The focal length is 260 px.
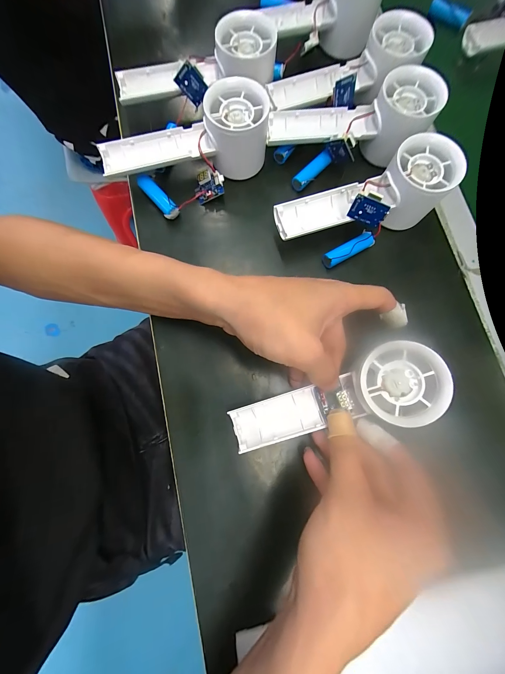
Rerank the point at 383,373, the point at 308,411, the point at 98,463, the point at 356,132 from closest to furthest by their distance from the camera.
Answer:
the point at 383,373 < the point at 308,411 < the point at 356,132 < the point at 98,463

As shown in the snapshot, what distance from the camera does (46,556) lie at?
9.23 inches

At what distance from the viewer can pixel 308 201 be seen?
0.237 metres

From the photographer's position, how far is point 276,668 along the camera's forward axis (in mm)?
129

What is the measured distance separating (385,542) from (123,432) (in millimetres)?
331

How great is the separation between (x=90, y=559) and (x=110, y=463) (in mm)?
92

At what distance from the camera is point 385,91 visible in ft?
0.783

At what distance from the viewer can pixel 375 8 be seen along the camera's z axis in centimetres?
28.4

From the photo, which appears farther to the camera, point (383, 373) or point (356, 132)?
point (356, 132)

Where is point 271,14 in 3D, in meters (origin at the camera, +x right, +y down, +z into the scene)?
(0.021, -0.358, 0.287)

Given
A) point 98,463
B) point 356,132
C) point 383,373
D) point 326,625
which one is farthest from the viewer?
point 98,463

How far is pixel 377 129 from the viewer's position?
0.247 m

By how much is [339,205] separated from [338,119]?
0.323ft

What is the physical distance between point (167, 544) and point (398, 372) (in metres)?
0.397

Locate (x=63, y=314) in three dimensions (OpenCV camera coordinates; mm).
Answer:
(-739, -88, 1013)

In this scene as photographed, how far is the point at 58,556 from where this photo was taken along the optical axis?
242 millimetres

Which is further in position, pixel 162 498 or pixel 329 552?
pixel 162 498

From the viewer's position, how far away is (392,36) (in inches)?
10.20

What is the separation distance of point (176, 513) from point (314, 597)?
29.9 centimetres

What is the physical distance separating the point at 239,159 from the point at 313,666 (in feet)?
1.160

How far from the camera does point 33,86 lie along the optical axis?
439 millimetres

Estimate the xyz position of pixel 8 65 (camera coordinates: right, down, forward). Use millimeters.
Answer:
(-393, -437, 417)

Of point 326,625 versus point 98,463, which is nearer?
point 326,625
